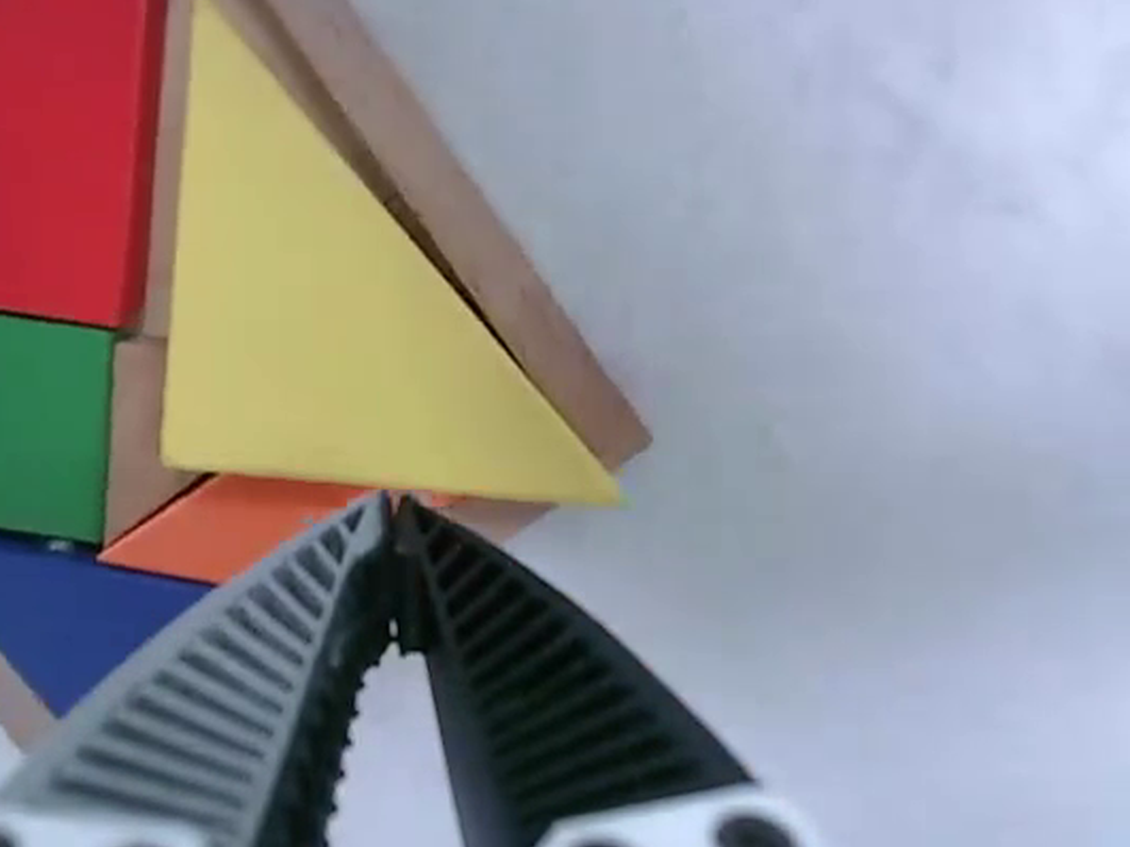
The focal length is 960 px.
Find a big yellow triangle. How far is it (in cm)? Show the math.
Location: (322, 309)
Edge pixels: (162, 457), (413, 243)
Size in the image = √((413 - 162)² + (457 - 243)²) = 330 px
Physical size ≈ 5.2 cm
Distance from the camera = focal length · physical size / size in the image = 960 · 5.2 / 330 = 15.1 cm
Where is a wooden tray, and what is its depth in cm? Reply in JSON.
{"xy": [407, 162], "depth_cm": 14.5}
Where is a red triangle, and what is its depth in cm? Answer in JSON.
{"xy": [3, 141], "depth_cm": 14.5}
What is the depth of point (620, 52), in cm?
14.2
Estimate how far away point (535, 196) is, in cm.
14.7
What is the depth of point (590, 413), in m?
0.150
